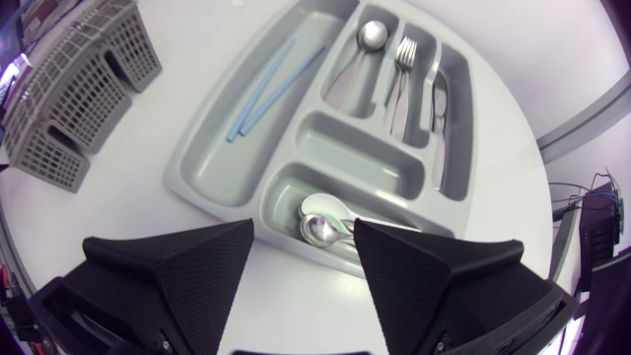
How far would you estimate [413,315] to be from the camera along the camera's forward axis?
54mm

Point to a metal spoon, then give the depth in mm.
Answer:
[323,234], 184 mm

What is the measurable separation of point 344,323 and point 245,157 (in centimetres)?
19.2

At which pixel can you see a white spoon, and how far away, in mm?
[319,206], 192 mm

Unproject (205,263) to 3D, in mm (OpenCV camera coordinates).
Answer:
(-34, 33, 65)

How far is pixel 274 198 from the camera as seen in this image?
0.650ft

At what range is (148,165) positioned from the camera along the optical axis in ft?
0.650

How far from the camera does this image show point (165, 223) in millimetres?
183

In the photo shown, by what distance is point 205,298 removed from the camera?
0.064 meters

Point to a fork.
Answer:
(402, 68)

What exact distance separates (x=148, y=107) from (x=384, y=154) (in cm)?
27.7

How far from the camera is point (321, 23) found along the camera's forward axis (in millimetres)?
308

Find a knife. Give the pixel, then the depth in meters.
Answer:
[439, 99], 0.280 meters

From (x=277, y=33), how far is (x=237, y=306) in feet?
0.993

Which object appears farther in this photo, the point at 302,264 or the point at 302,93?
the point at 302,93

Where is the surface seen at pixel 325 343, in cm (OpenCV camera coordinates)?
(1.9, 17.1, 16.6)

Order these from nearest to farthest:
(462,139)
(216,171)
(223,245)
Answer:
(223,245) → (216,171) → (462,139)

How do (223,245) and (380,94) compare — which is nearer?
(223,245)

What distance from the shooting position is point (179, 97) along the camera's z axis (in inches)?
9.06

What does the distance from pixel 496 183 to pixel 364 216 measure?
0.250 meters

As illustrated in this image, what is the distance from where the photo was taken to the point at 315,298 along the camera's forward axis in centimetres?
18.2
